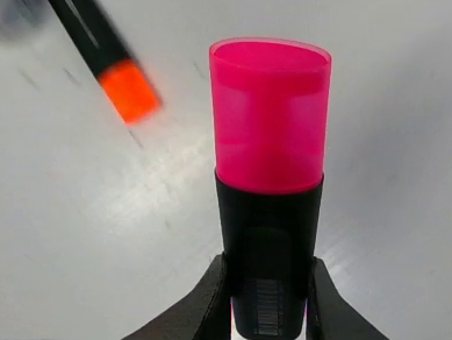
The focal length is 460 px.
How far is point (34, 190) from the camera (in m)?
0.316
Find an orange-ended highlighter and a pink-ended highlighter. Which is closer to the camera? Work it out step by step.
Orange-ended highlighter: at (105, 52), depth ≈ 29.2 cm
Pink-ended highlighter: at (271, 82), depth ≈ 8.9 cm
Compare the depths: 8.9 < 29.2
Answer: pink-ended highlighter
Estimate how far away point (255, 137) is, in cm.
9.7
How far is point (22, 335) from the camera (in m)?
0.332
